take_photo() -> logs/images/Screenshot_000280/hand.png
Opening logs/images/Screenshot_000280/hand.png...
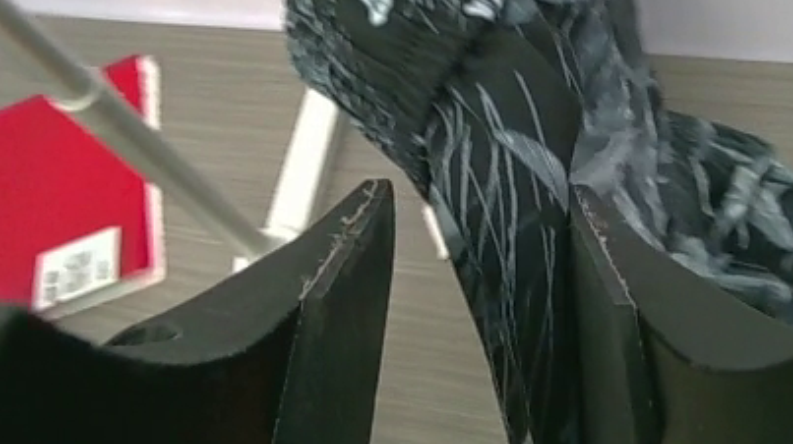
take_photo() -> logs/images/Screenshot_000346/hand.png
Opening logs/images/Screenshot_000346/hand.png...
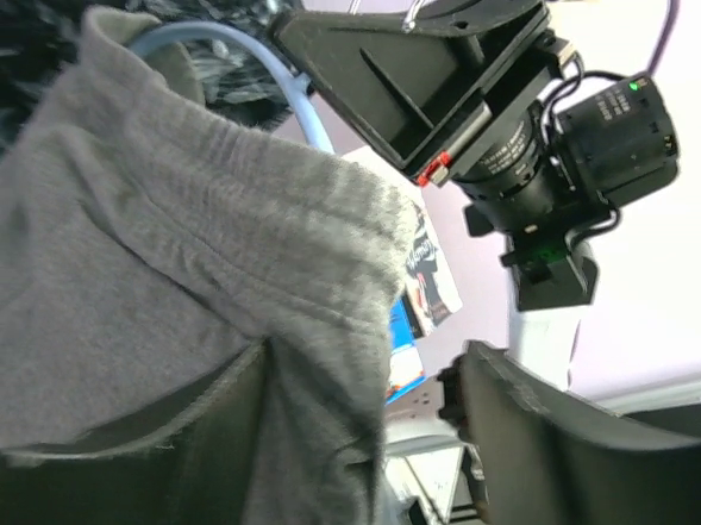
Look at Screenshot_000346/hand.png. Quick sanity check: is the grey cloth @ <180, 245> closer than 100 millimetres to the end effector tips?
yes

